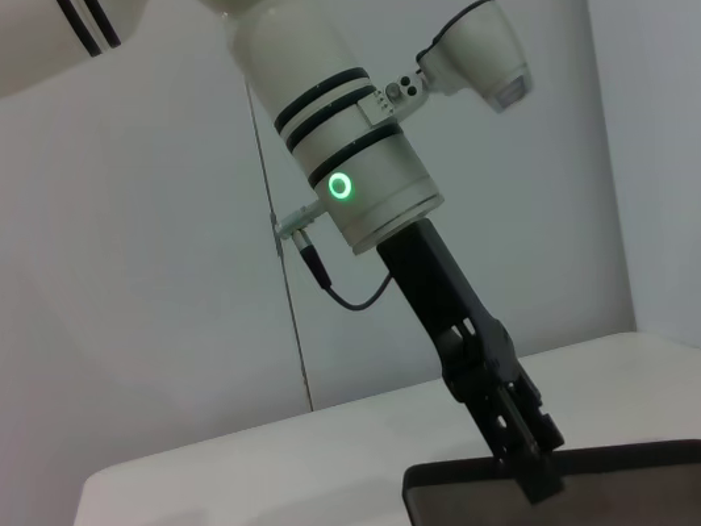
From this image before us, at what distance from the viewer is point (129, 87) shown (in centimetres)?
75.5

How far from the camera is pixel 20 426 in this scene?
77.4 centimetres

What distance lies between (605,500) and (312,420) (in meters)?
0.437

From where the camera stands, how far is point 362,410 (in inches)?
30.99

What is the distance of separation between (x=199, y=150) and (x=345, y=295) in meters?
0.206

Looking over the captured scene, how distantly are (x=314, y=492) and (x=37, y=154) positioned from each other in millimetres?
402

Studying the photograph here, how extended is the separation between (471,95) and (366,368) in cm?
30.6

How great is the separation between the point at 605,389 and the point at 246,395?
0.349 metres

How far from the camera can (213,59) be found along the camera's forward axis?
2.515 ft

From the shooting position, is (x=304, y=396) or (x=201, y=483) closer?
(x=201, y=483)

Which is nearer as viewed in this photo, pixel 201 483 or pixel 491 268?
pixel 201 483

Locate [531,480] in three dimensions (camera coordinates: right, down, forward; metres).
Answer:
(0.086, 0.103, 0.380)

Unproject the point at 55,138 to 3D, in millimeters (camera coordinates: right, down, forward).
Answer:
(-272, -115, 748)

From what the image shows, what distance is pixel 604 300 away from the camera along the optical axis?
0.886 metres

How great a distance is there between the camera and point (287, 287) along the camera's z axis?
2.652 ft

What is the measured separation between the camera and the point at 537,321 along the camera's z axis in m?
0.872

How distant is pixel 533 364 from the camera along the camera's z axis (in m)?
0.834

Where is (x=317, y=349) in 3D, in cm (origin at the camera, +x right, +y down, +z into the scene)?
(-3.4, 8.9, 82.3)

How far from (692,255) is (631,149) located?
12.7cm

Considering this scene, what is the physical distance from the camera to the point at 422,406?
0.768m
